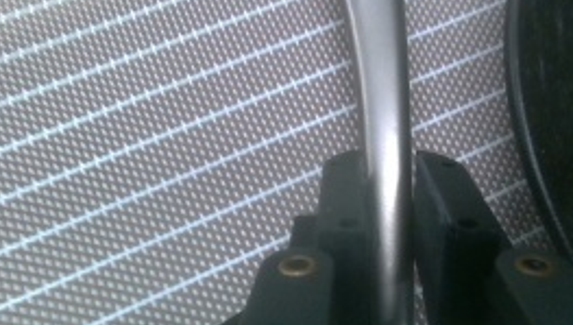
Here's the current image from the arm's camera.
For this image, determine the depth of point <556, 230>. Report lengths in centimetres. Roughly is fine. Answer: Around 9 centimetres.
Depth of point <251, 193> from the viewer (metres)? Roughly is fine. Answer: Approximately 0.12 metres.
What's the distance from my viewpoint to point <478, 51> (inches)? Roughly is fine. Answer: Estimated at 5 inches.
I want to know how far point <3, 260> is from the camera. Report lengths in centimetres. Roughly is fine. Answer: Somewhere near 12 centimetres.
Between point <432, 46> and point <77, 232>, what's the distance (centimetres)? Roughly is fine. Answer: They're about 11 centimetres apart.
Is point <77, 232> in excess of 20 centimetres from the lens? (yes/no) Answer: No.
